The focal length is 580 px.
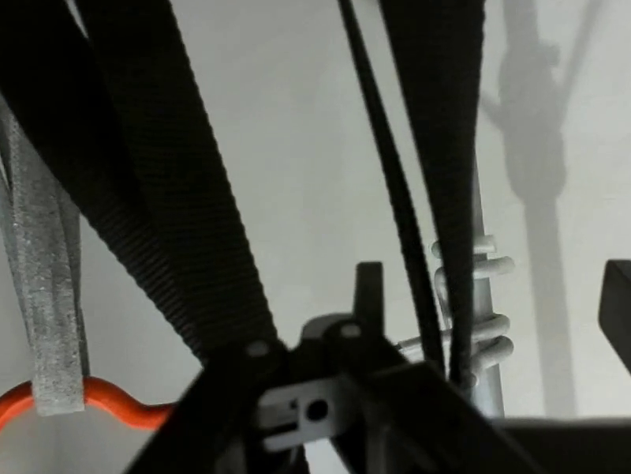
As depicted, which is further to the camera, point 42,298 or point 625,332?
point 42,298

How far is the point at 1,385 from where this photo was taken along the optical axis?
1.416 m

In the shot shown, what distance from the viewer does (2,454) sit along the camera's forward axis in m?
1.403

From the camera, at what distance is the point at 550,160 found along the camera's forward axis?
50.1cm

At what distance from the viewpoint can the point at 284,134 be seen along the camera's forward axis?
77.9cm

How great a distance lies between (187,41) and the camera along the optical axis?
0.942m

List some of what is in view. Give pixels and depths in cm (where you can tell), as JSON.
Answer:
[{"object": "grey strap", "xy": [48, 296], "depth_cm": 33.3}, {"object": "metal pole", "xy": [487, 397]}]

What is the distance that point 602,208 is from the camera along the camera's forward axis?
1.534ft

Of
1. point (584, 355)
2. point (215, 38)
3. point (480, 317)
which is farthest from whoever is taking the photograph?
point (215, 38)

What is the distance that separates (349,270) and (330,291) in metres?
0.044

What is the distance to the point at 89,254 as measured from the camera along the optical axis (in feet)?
4.080

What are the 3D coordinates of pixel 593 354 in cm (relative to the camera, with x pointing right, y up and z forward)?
(24.2, -10.2, 47.7)

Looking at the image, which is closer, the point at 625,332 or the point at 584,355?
the point at 625,332

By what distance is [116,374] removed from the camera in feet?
3.839

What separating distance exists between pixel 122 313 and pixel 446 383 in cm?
112.0

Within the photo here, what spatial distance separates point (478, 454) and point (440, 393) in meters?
0.018

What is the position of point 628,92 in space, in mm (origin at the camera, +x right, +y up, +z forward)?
(258, 120, 450)

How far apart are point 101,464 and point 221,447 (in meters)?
1.302
